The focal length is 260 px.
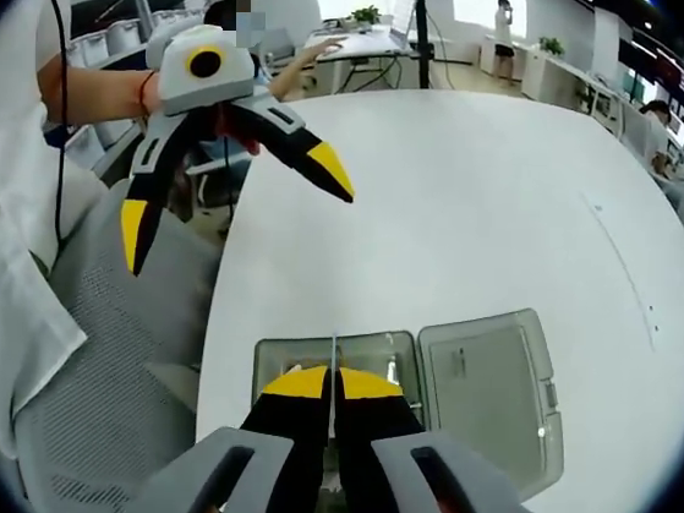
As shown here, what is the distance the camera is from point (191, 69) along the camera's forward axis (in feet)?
0.42

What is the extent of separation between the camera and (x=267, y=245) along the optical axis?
0.970 feet

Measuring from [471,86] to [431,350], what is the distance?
368.6cm

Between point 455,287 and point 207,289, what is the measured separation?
273 millimetres

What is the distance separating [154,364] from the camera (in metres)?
0.19

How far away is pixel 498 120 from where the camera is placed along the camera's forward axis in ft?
1.46

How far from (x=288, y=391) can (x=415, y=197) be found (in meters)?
0.29

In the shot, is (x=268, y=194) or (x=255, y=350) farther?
(x=268, y=194)

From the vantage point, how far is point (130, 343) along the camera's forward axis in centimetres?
17.6

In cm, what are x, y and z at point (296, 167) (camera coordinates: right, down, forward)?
(-3.4, -6.8, 18.7)

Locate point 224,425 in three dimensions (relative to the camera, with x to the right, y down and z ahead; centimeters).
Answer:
(-10.2, 15.1, 17.7)

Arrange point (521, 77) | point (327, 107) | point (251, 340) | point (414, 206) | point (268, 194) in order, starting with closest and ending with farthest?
1. point (251, 340)
2. point (414, 206)
3. point (268, 194)
4. point (327, 107)
5. point (521, 77)

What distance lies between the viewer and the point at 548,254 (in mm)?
241

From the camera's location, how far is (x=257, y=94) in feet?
0.59

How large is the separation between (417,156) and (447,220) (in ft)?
0.47

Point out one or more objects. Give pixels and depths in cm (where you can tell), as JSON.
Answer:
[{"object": "thin clear divider", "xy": [332, 364]}, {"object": "tray", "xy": [277, 359], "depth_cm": 18.0}]

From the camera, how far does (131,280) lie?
0.635 ft

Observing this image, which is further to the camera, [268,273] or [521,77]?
[521,77]
